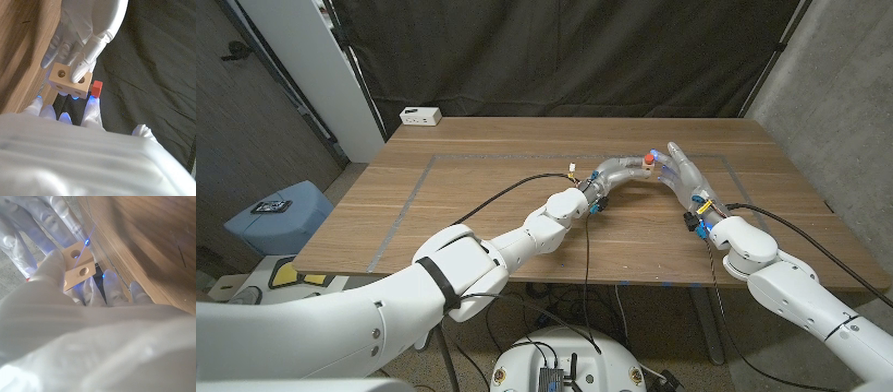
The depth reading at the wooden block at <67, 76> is 181 mm.
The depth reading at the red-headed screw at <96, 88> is 184 mm.
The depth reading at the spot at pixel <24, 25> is 193 mm.
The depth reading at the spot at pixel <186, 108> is 788 mm.
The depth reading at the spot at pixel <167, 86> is 786 mm.
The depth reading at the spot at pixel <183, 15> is 885 mm.
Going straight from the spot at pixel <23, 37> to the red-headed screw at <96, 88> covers 158 mm.
